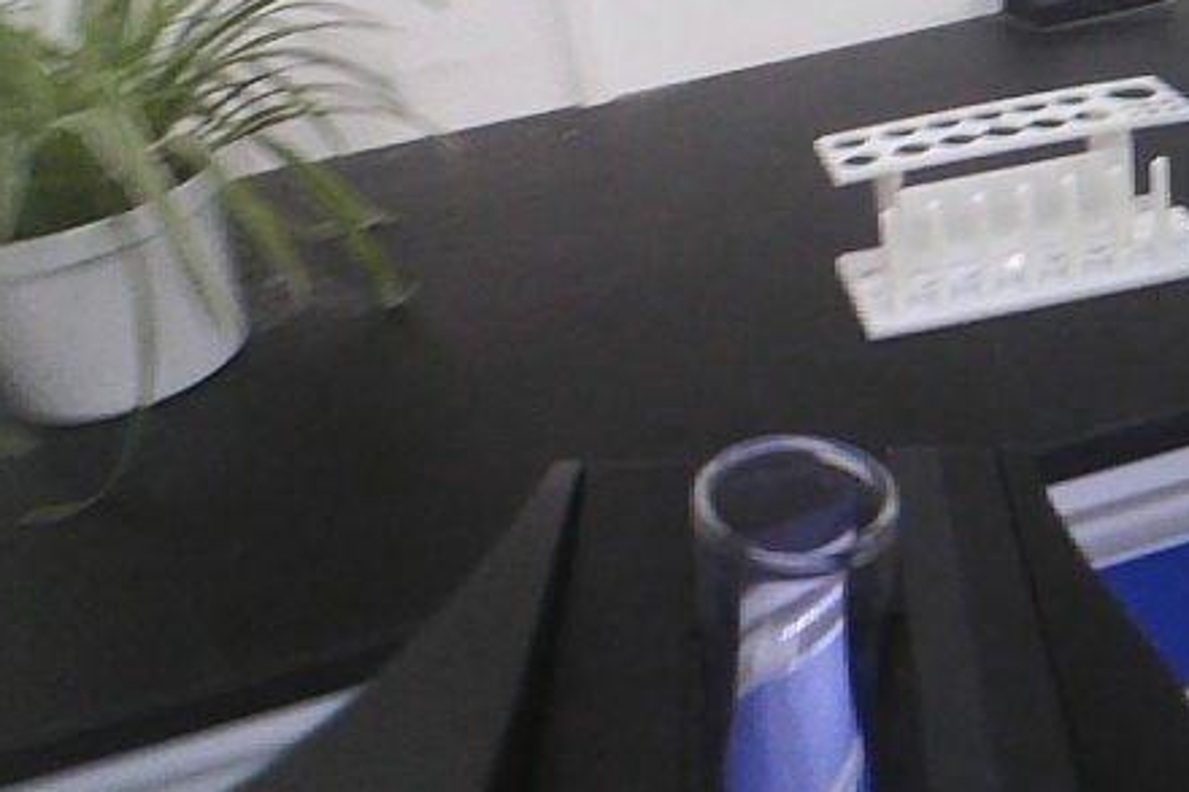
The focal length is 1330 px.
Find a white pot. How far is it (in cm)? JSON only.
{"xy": [90, 320], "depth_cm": 79.9}
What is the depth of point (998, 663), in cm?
8.9
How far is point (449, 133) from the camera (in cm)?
127.0
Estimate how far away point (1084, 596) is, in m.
0.095
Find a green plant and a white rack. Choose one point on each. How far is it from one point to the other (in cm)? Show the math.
Green plant: at (149, 55), depth ≈ 82.8 cm
White rack: at (1009, 239), depth ≈ 82.6 cm
Difference across the image ≈ 54.3 cm
Depth difference = 82.8 − 82.6 = 0.2 cm
Total distance = √(difference across the image² + depth difference²) = √(54.3² + 0.2²) = 54.3 cm
